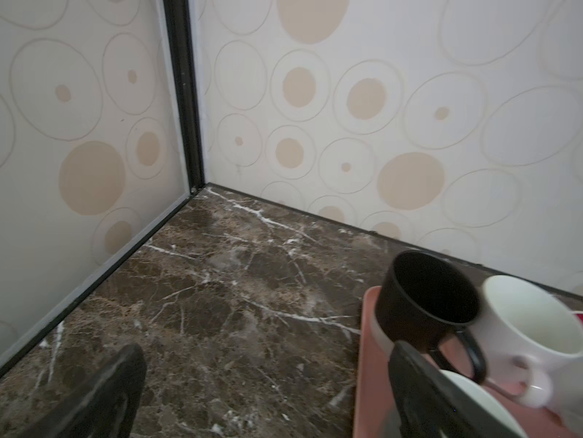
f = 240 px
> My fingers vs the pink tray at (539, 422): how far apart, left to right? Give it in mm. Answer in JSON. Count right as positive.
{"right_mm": 291}
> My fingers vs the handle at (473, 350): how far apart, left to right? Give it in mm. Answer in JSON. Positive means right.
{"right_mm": 188}
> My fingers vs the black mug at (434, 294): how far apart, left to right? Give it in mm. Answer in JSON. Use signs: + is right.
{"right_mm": 198}
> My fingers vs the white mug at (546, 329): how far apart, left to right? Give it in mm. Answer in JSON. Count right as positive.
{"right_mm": 290}
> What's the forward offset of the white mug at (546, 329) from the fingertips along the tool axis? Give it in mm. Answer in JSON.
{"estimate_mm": 114}
